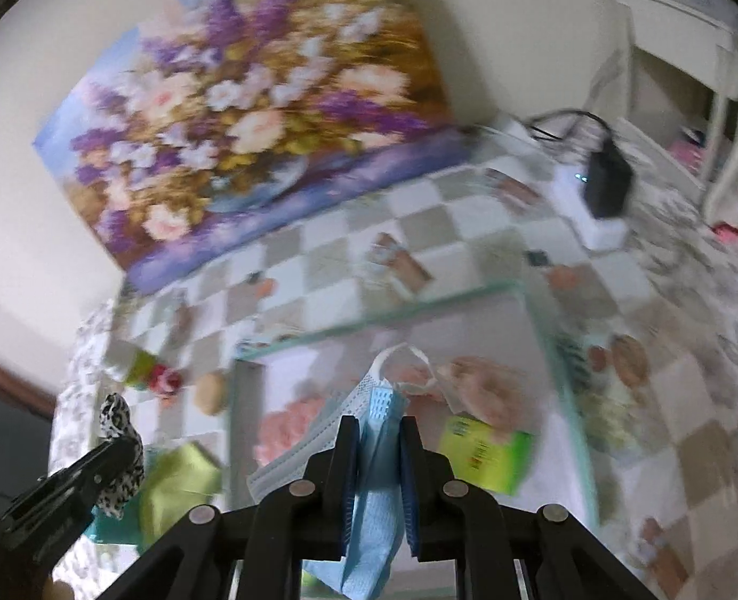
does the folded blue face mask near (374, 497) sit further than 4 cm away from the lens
yes
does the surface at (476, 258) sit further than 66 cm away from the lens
no
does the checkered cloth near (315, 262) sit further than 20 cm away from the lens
yes
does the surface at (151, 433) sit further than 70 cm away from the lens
no
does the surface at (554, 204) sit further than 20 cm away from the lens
yes
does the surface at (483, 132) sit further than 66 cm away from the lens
no
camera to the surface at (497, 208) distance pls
approximately 34.6 cm
